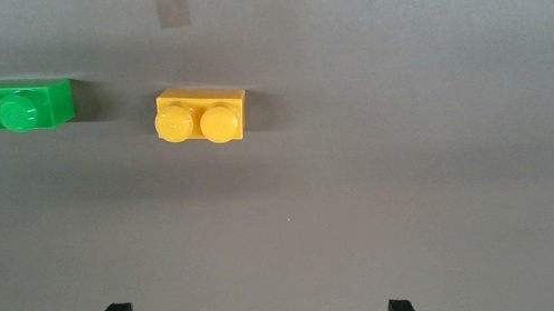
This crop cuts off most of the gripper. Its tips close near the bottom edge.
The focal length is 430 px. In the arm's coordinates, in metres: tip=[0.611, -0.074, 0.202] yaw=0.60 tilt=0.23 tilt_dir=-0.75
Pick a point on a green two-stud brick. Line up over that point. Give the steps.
Green two-stud brick: pixel (9, 107)
Going straight down, the gripper lands at: (263, 144)
Error right in the picture: about -0.169 m
Error up in the picture: about 0.051 m
Picture right, in the arm's axes = (cos(yaw), sin(yaw)) = (cos(0.60), sin(0.60)) = (0.825, 0.565)
Picture up, in the arm's axes = (-sin(yaw), cos(yaw)) = (-0.565, 0.825)
Move = error right * picture right + error up * picture up = -0.169 * (0.825, 0.565) + 0.051 * (-0.565, 0.825) = (-0.168, -0.053) m
Target = tip + move = (0.611, -0.074) + (-0.168, -0.053) = (0.443, -0.127) m
Distance to move = sqrt((-0.168)^2 + (-0.053)^2) = 0.176 m
Lined up before the move (within 0.02 m)? 0.176 >= 0.02, so no
